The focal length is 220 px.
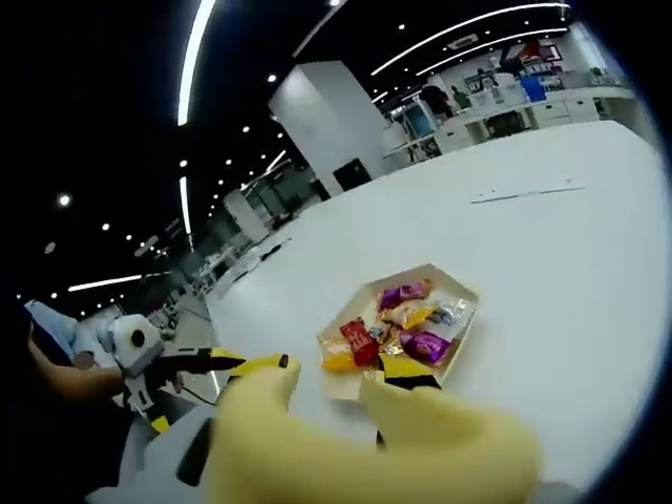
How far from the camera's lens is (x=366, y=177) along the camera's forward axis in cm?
273.7

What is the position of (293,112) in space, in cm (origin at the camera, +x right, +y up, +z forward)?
(-59.1, 216.6, 275.5)

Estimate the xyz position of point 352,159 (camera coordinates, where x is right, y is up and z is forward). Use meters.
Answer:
(0.255, 1.332, 2.761)

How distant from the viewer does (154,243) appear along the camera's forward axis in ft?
14.75

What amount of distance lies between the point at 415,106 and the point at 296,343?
241.6 cm

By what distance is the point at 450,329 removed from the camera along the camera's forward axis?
8.00 inches

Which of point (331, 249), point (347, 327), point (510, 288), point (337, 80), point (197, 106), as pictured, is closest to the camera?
point (510, 288)

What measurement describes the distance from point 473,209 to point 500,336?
0.32 metres

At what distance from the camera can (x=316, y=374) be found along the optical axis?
0.957 ft

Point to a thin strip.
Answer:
(522, 193)

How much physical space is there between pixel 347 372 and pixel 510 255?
274 millimetres

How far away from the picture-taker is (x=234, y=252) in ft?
18.15

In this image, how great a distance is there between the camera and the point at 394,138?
2289 mm

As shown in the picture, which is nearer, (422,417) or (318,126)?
(422,417)

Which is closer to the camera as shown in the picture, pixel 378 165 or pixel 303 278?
pixel 303 278

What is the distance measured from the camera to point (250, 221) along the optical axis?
638.8 cm

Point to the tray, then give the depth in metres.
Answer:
(462, 336), 0.182 metres

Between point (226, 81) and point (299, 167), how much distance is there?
210.9 centimetres

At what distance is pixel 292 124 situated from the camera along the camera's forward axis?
9.618ft
